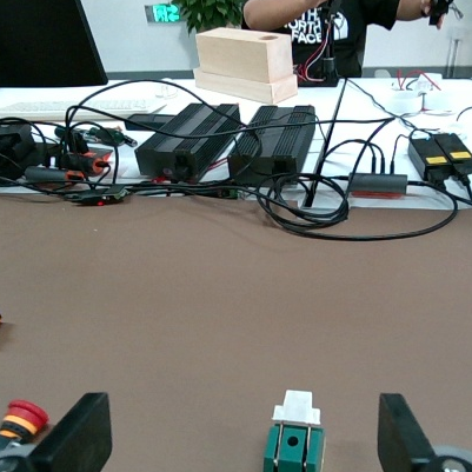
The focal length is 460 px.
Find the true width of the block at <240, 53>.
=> About 12.0 cm.
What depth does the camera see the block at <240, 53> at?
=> I'd estimate 115.3 cm.
